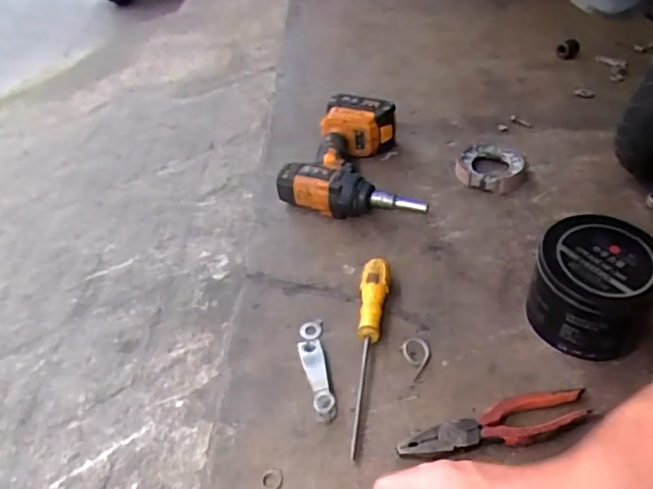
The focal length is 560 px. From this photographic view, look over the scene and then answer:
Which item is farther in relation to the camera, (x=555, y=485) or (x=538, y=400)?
(x=538, y=400)

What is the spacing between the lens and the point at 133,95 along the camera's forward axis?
4.367 ft

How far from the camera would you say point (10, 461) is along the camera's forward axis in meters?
0.59

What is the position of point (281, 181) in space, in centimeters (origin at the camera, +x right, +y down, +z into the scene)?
(-6.2, -8.9, 79.8)

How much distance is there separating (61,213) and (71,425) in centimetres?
46.6

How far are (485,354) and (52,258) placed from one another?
0.62m

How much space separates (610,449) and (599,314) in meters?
0.29

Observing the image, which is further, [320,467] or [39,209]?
[39,209]

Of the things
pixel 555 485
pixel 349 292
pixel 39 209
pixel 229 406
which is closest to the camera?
pixel 555 485

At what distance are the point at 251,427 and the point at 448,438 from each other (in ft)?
0.60

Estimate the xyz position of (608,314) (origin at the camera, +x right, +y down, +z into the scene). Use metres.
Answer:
(0.279, 0.070, 0.537)

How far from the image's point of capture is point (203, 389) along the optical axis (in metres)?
0.60

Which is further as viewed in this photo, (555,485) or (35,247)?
(35,247)

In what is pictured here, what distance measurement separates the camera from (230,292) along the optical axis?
71.3 cm

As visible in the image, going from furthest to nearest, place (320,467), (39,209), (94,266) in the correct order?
(39,209) → (94,266) → (320,467)

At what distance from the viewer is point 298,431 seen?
54.0 centimetres

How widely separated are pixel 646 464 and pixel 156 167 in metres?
0.91

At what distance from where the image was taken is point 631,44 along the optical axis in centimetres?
130.1

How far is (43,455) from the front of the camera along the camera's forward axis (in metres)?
0.58

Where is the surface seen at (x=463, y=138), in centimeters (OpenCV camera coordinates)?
(24.3, -18.7, 97.9)

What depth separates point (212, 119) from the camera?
1161mm

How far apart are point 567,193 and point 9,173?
978mm

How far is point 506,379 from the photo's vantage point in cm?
57.5
